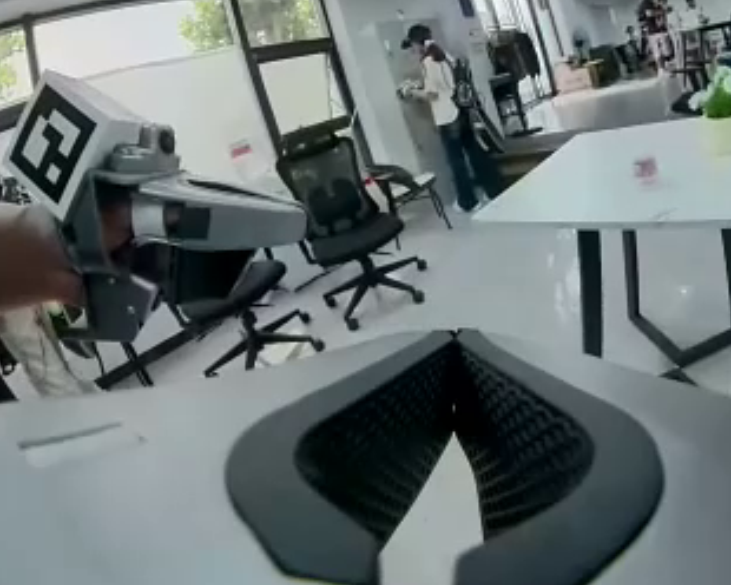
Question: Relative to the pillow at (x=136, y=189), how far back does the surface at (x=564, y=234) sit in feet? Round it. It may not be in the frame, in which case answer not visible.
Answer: not visible

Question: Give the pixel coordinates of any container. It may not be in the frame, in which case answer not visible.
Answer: (x=649, y=166)

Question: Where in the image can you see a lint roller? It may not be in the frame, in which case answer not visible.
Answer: not visible

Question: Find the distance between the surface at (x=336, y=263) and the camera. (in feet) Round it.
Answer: 6

